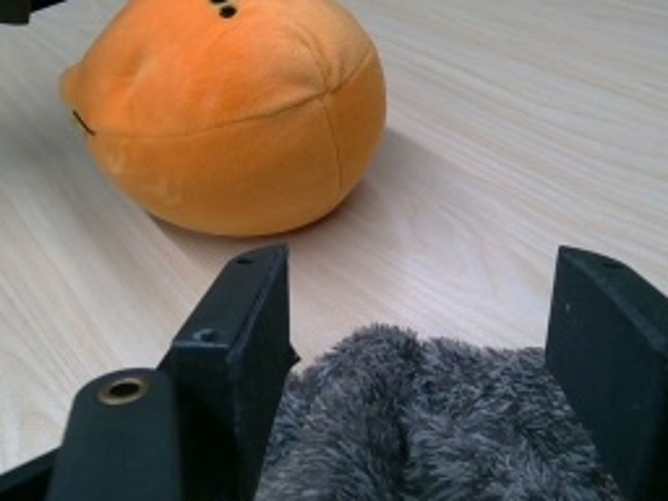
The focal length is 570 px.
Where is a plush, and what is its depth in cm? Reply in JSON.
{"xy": [230, 100], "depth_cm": 20.2}
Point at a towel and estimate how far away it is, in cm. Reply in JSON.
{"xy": [426, 452], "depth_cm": 13.5}
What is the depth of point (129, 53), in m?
0.214
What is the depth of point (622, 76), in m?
0.342
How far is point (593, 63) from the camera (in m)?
0.356
